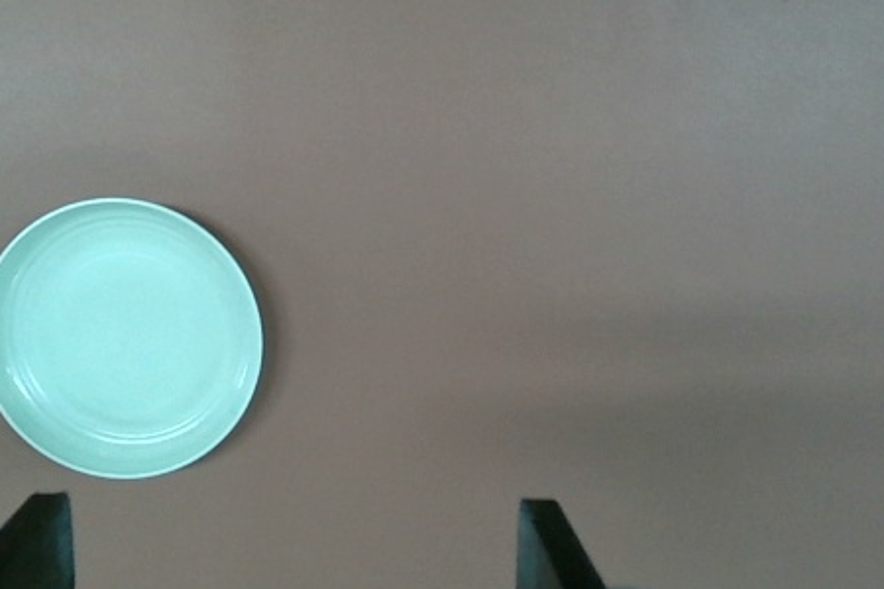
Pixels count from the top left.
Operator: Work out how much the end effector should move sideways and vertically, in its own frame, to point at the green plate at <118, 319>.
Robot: Left by 15.3 cm and down by 4.2 cm
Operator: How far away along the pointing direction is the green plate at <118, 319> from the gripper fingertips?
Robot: Approx. 38.0 cm
